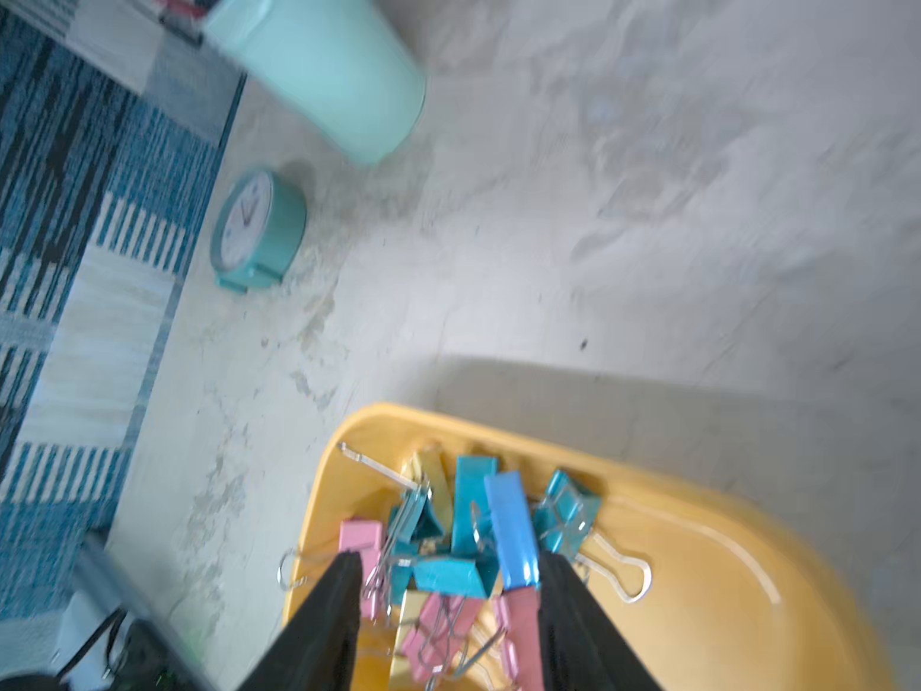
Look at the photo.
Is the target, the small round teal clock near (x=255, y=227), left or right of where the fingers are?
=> left
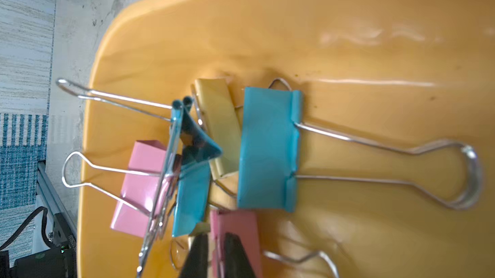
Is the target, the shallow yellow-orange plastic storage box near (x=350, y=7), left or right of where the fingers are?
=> right
